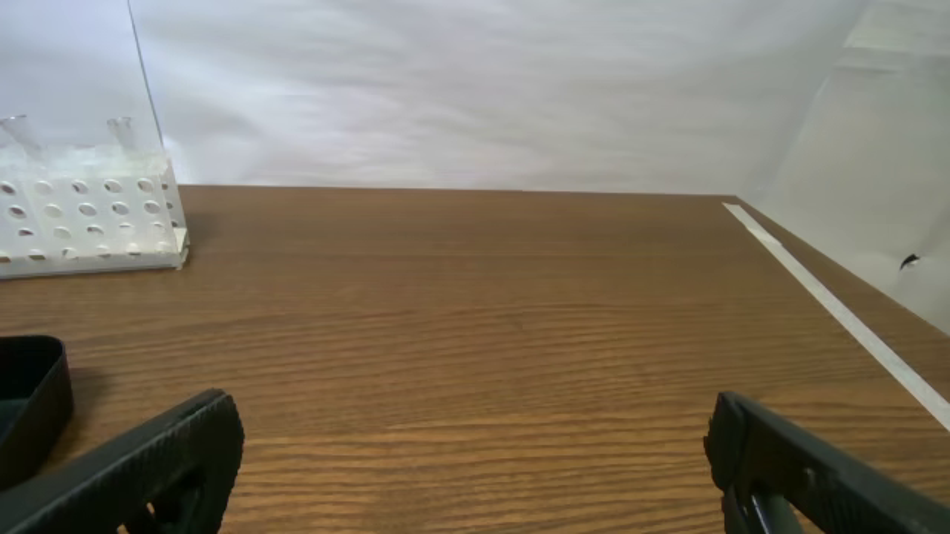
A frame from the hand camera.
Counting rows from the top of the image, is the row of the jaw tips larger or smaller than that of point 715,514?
The row number is smaller for the jaw tips.
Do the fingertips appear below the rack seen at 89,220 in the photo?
Yes.
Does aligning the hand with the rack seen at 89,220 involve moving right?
no
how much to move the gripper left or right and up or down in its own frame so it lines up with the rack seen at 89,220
Move 31.6 centimetres left and 7.5 centimetres down.
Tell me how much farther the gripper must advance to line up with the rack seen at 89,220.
28.5 centimetres or so.
